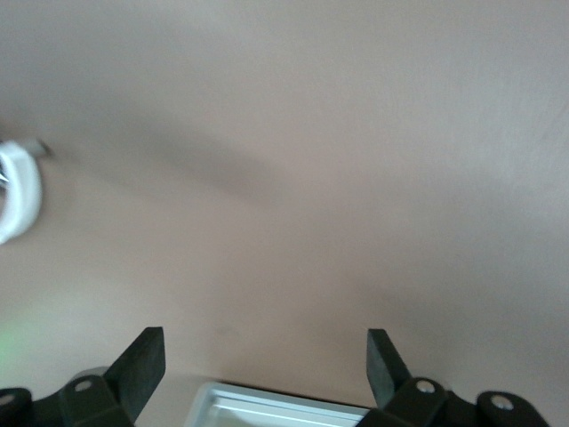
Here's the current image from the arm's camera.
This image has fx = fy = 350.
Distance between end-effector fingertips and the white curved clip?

32.6 centimeters

